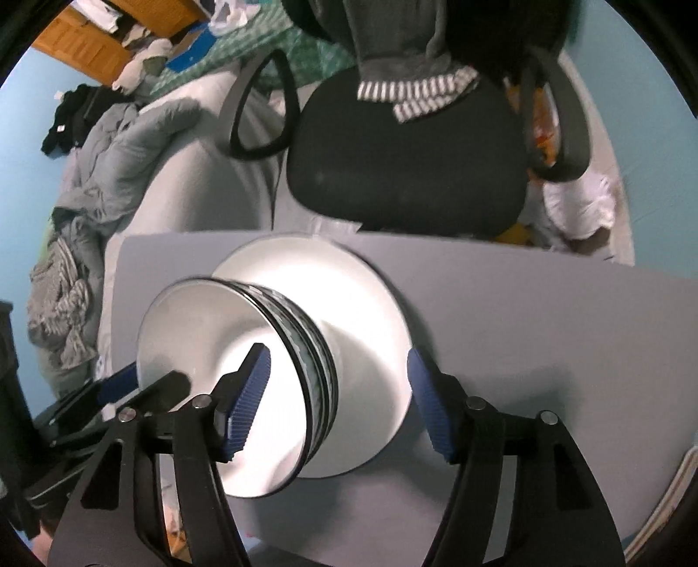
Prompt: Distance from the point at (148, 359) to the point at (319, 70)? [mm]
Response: 1285

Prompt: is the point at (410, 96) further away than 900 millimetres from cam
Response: No

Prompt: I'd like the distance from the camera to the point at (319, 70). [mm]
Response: 926

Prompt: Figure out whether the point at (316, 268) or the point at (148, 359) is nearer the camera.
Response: point at (148, 359)

